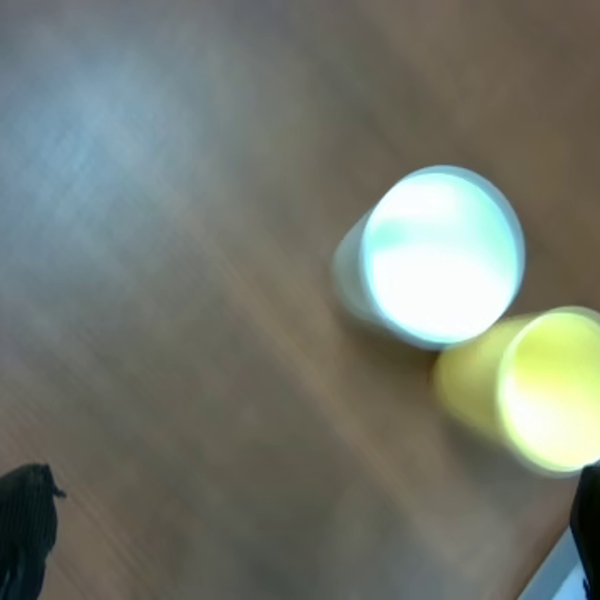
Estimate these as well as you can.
Input: Horizontally speaking, is the white cup at pixel (x=429, y=255) right of the tool tip?
Output: Yep.
Input: Which way is the yellow cup at pixel (x=537, y=384) from the gripper, left or right?
Output: Right.
Input: What's the forward offset of the yellow cup at pixel (x=537, y=384) from the fingertips along the tool axis? I need it in cm. A rough figure will do.
Output: ~19 centimetres.
